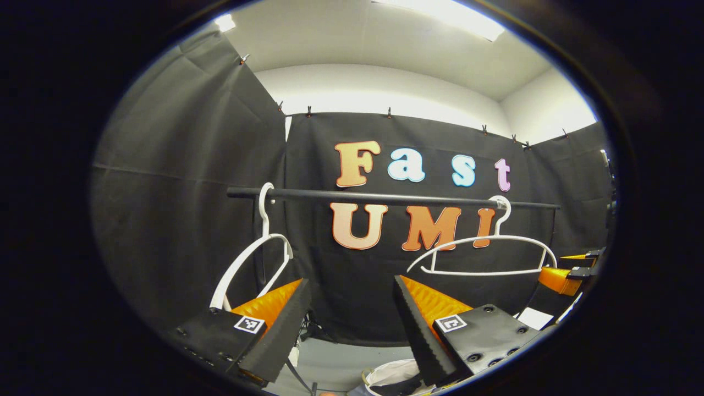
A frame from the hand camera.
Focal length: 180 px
Prompt: Give the depth of the point at [438, 100] relative to the camera.
[A] 70.4cm [B] 143.2cm
Response: [B] 143.2cm

Prompt: Give the depth of the point at [474, 93] relative to the camera.
[A] 158.7cm [B] 423.8cm [C] 259.3cm
Response: [A] 158.7cm

Prompt: Give the depth of the point at [372, 147] relative to the camera.
[A] 70.3cm [B] 33.0cm [C] 102.5cm [D] 48.2cm
Response: [C] 102.5cm

Prompt: Give the depth of the point at [242, 207] relative to the camera.
[A] 29.3cm [B] 60.6cm
Response: [B] 60.6cm

Prompt: Give the depth of the point at [429, 169] relative to the camera.
[A] 341.8cm [B] 182.6cm [C] 97.6cm
Response: [C] 97.6cm

Prompt: Give the depth of the point at [307, 72] relative to the camera.
[A] 60.1cm [B] 152.1cm [C] 95.6cm [D] 242.0cm
Response: [B] 152.1cm

Prompt: I'd like the distance from the camera to the point at [351, 288].
[A] 311.2cm [B] 172.5cm [C] 95.6cm [D] 561.5cm
Response: [C] 95.6cm

Prompt: Please estimate how far the point at [429, 169] lies from the point at [242, 207].
[A] 208.9cm [B] 101.1cm [C] 49.0cm
Response: [B] 101.1cm

